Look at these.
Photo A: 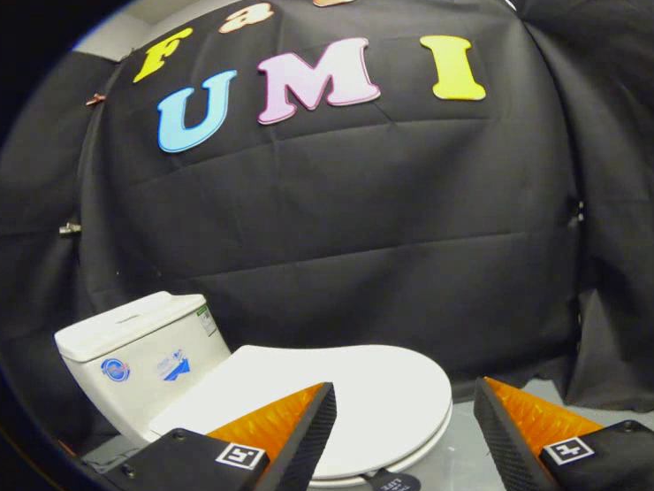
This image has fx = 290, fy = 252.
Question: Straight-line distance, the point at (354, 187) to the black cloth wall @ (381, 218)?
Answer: 115 mm

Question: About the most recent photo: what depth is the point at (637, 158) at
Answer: 355 mm

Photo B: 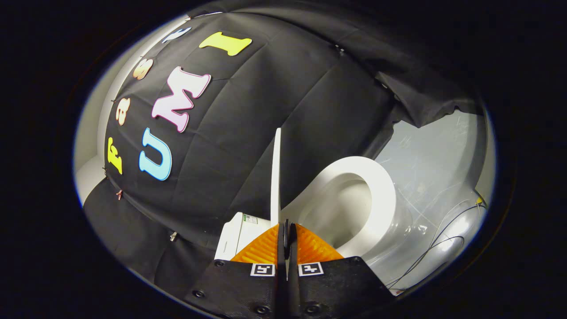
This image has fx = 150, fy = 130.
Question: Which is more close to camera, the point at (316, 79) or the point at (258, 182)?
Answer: the point at (316, 79)

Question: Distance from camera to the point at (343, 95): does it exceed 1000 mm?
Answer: no

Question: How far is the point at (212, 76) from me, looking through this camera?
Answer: 495 mm

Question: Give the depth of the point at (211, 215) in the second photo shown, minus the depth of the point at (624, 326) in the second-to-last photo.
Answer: 381 mm

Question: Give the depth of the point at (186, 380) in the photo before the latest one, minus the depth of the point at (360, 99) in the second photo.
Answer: -255 mm

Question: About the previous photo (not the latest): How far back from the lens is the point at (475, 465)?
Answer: 378 mm

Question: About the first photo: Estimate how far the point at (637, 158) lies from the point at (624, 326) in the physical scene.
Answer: 520 mm

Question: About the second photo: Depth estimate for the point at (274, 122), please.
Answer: 639 mm

